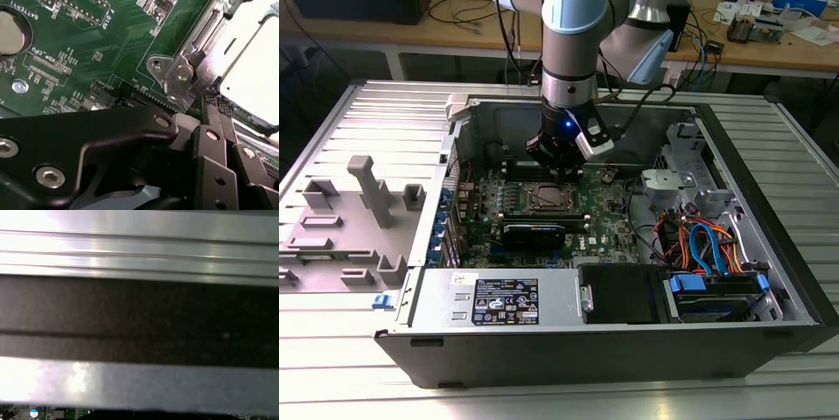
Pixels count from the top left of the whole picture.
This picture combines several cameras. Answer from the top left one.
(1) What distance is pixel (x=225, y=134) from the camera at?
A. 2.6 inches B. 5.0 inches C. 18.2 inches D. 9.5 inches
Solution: B
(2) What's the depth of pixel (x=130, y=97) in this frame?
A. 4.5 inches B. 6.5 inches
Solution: B
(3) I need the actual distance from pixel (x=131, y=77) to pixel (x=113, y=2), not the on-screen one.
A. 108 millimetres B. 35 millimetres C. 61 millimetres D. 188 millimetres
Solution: B
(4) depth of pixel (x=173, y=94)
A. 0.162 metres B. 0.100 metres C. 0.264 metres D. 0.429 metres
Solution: A
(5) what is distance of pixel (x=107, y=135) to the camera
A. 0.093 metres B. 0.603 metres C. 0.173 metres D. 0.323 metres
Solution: A
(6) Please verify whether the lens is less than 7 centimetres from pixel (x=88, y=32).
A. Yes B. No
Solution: B
